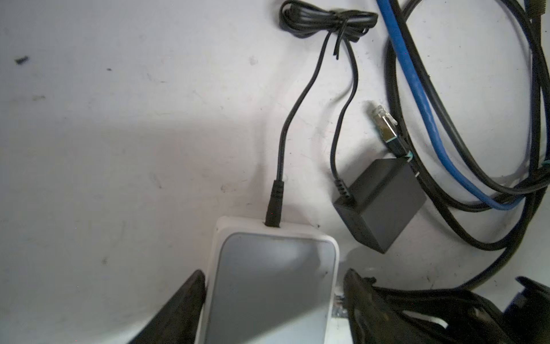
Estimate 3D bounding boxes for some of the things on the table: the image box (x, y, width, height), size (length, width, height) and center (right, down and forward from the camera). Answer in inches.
black power adapter: [333, 158, 93, 95]; [2.0, 1.4, 1.0]; [2.7, 0.7, 5.2] in

